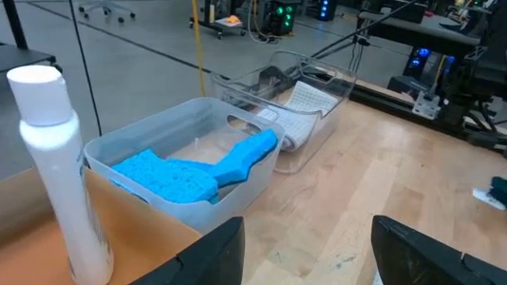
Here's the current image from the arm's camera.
What forward advance puts the fingertips level with the white bottle at (50, 134) in m? Leave out the unit.
0.082

Fingertips to the white cap at (38, 84), what's the distance in m? Leave out the unit.
0.169

gripper has to go right for the white bottle at (50, 134)?
no

Q: Based on the wrist camera image, which vertical direction must the end effector shift to point directly at the white bottle at (50, 134)?
up

